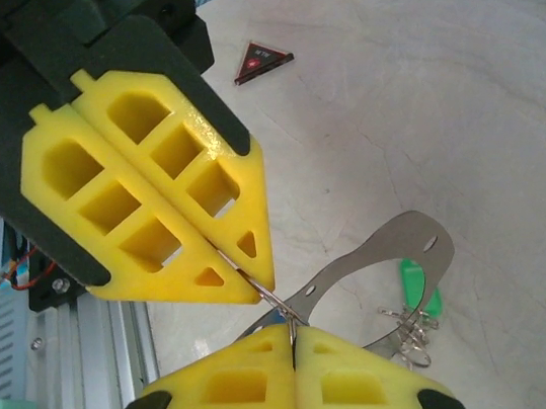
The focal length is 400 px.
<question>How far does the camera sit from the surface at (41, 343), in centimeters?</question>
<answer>approx. 33.9 cm</answer>
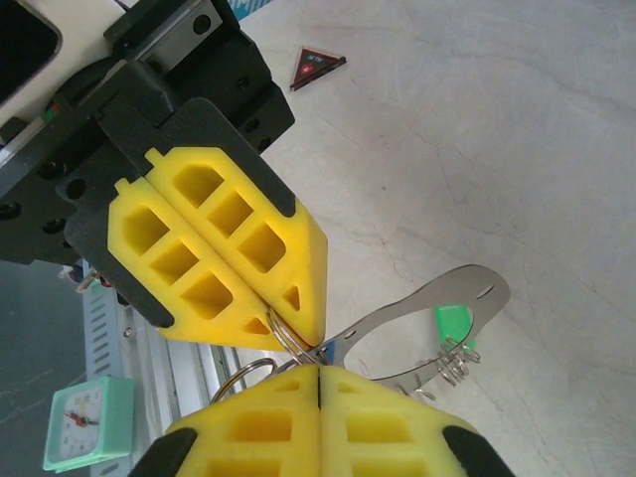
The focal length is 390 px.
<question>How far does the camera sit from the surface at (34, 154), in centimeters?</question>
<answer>approx. 10.4 cm</answer>
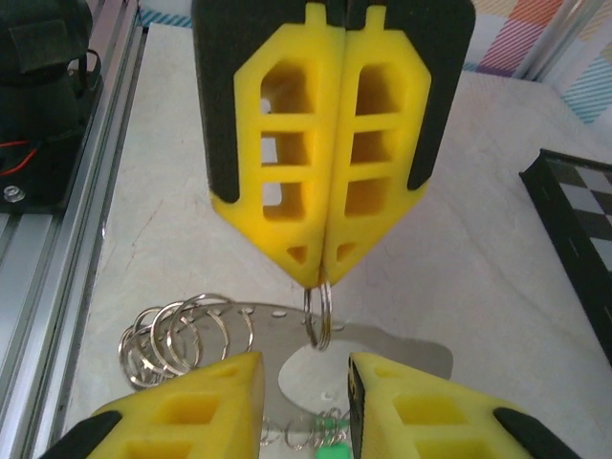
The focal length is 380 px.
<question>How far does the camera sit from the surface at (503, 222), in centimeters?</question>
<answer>approx. 42.3 cm</answer>
